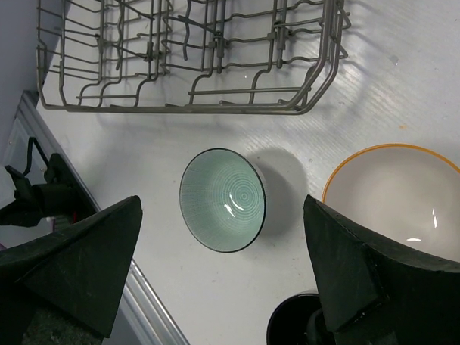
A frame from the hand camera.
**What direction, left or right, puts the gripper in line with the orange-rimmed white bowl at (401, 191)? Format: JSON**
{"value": "right"}

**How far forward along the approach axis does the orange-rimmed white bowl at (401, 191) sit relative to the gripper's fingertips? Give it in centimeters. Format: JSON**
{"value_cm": 7.8}

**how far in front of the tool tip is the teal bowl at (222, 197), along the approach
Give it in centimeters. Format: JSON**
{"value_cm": 12.5}

